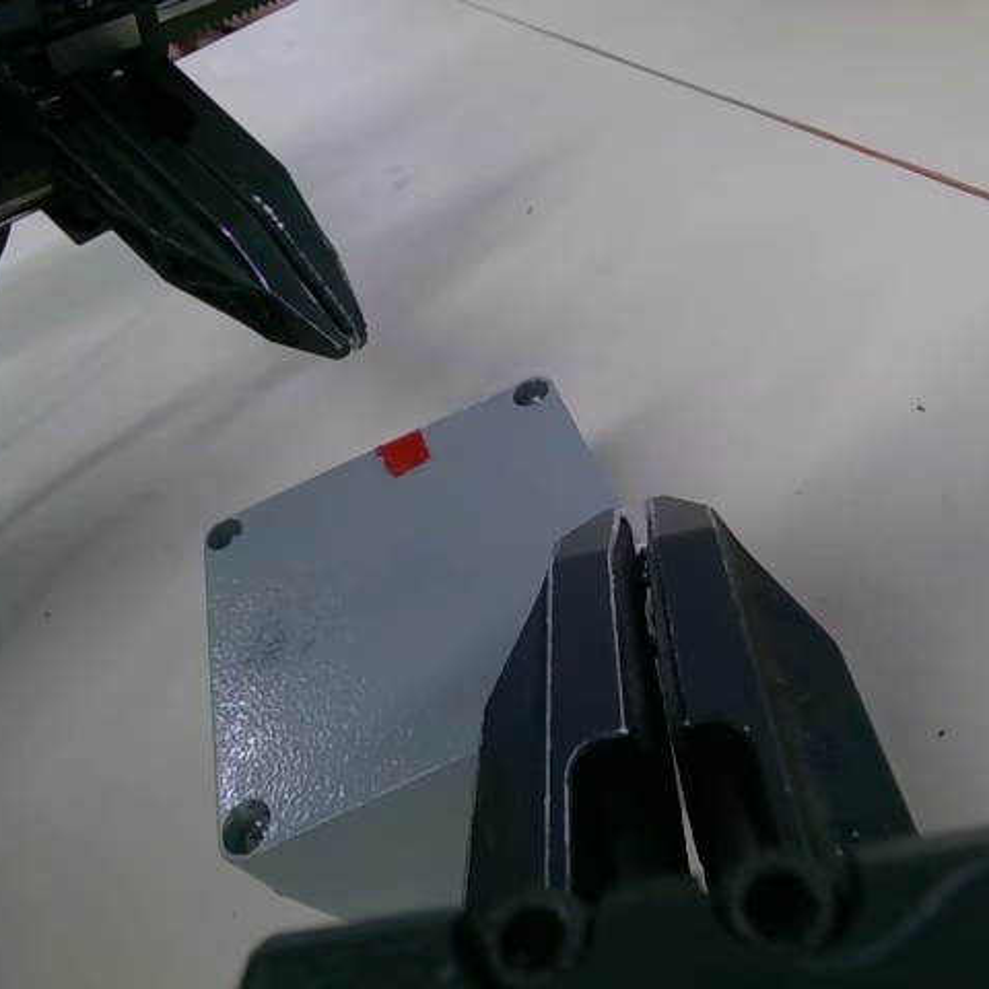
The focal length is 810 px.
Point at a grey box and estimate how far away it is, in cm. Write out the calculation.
Location: (369, 592)
Endpoints: (267, 883), (454, 414)
Size in the image = sqrt((454 - 267)**2 + (883 - 414)**2) = 505 px
Real size ~ 7.9 cm
Distance = focal length * real size / size in the image = 810 * 7.9 / 505 = 12.7 cm
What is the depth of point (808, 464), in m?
0.204
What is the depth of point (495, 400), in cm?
14.9
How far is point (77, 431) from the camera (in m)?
0.248
